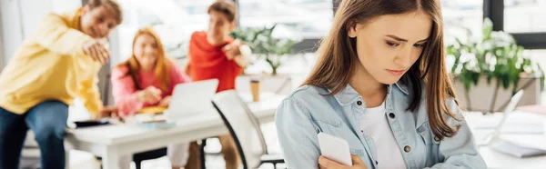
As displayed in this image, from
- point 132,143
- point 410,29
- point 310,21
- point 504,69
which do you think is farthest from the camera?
point 310,21

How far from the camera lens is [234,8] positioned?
349 centimetres

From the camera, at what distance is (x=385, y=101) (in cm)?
133

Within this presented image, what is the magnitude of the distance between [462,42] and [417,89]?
333cm

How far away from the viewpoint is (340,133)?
1.28 metres

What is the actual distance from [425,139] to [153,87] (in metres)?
2.07

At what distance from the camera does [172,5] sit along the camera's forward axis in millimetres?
5656

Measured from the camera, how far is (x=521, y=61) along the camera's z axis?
430cm

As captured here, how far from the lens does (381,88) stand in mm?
1355

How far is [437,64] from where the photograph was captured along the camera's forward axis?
4.19 feet

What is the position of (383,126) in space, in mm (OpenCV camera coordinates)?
(236, 90, 1324)

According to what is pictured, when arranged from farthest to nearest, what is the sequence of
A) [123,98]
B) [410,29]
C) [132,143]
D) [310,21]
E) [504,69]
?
1. [310,21]
2. [504,69]
3. [123,98]
4. [132,143]
5. [410,29]

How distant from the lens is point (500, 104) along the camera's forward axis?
4.20 metres

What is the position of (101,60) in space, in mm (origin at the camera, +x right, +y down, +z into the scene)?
(-718, -101, 2602)

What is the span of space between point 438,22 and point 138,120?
1.91 meters

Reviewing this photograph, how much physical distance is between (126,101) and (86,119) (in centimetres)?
38

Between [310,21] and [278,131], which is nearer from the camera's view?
[278,131]

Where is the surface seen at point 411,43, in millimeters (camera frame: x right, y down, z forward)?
(261, -78, 1169)

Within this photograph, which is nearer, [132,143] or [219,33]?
[132,143]

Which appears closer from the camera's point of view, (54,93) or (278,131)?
(278,131)

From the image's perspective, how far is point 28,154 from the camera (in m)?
3.58

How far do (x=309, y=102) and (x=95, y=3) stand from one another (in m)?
1.96

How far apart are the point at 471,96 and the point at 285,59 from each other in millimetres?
1604
